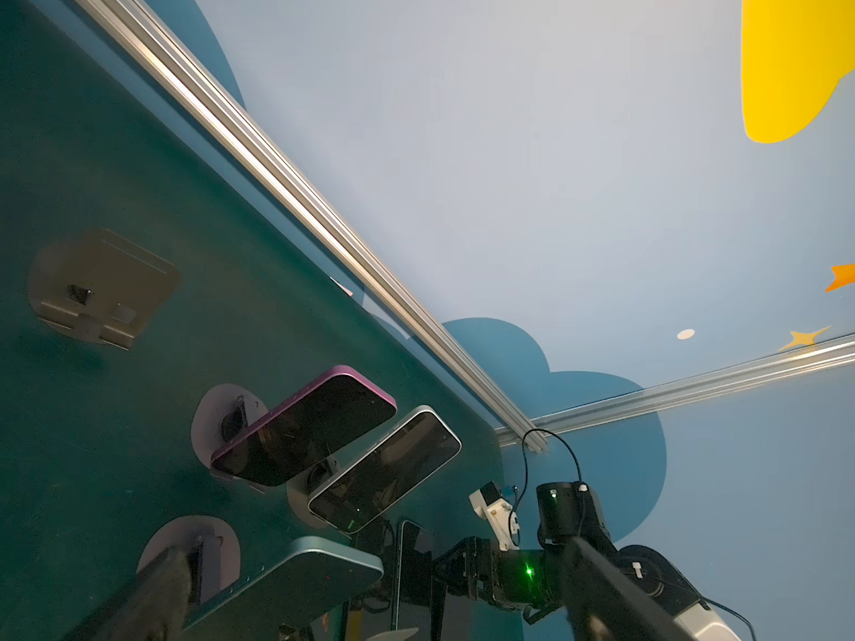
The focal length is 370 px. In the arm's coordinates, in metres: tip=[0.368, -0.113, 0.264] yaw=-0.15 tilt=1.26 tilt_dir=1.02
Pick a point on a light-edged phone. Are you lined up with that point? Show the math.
Light-edged phone: pixel (421, 445)
Going straight down, the gripper lands at: (51, 598)
Gap right in the picture ≈ 0.189 m
Gap up in the picture ≈ 0.107 m
Picture right, in the arm's axes = (cos(yaw), sin(yaw)) = (cos(-0.15), sin(-0.15)) = (0.989, -0.149)
Picture up, in the arm's axes = (-sin(yaw), cos(yaw)) = (0.149, 0.989)
Move = gap right × picture right + gap up × picture up = 0.189 × (0.989, -0.149) + 0.107 × (0.149, 0.989) = (0.203, 0.078) m
Target = tip + move = (0.368, -0.113) + (0.203, 0.078) = (0.571, -0.035) m
Length of the move = √(0.203² + 0.078²) = 0.217 m
Lined up (within 0.02 m)? 0.217 ≥ 0.02, so no
